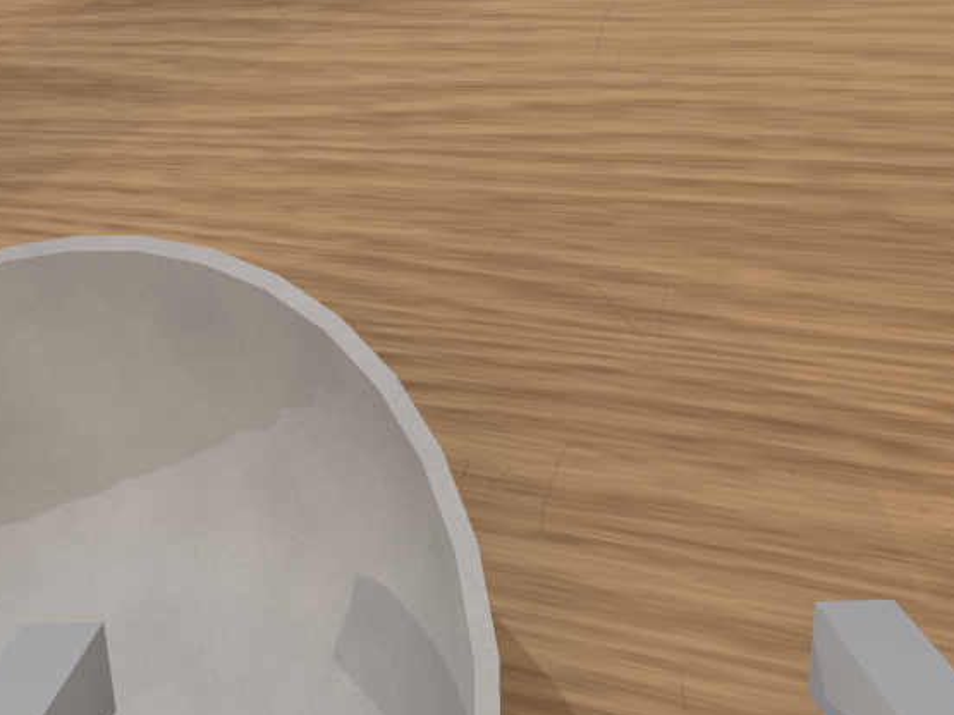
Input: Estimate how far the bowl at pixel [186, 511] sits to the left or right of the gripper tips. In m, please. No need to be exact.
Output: Left 0.05m
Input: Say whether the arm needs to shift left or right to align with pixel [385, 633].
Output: Left
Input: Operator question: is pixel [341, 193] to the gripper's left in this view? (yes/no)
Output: Yes
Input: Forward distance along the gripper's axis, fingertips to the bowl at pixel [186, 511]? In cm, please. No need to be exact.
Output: 4cm
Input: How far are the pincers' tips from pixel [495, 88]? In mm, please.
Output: 124mm
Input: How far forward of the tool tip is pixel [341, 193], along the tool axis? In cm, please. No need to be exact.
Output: 9cm
